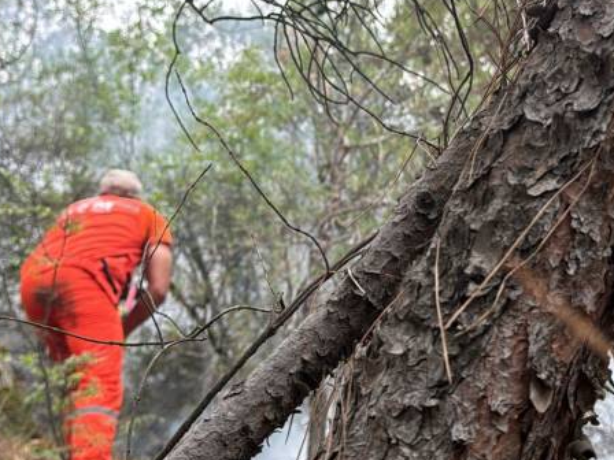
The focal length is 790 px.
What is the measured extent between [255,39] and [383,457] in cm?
1072

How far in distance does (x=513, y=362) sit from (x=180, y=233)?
8.77 meters

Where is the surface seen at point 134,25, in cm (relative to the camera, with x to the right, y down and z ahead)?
(-192, -232, 890)

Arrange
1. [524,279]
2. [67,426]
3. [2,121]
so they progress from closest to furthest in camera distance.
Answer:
[524,279], [67,426], [2,121]

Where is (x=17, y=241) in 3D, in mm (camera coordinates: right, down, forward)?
(-3356, 116, 9507)

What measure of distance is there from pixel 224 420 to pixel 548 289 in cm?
52

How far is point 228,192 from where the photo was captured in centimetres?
941

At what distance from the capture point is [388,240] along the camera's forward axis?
1258 millimetres

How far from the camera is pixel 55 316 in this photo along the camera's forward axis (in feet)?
14.7

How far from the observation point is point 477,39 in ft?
14.8

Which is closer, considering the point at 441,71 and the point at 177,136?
the point at 441,71

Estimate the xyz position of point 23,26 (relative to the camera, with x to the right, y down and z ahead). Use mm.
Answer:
(-3764, -2739, 10696)

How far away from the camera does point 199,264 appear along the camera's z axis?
370 inches

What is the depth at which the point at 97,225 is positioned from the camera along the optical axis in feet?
15.0

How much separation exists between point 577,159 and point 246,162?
23.3ft

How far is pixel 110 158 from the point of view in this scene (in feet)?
36.8

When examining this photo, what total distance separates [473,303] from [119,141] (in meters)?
11.0

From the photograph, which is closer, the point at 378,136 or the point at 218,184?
the point at 378,136

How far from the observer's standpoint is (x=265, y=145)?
8465mm

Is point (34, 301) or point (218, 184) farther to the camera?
point (218, 184)

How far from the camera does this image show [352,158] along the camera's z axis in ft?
25.5

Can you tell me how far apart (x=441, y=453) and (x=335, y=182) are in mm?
5643

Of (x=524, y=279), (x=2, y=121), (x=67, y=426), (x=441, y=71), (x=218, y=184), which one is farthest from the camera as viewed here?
(x=2, y=121)
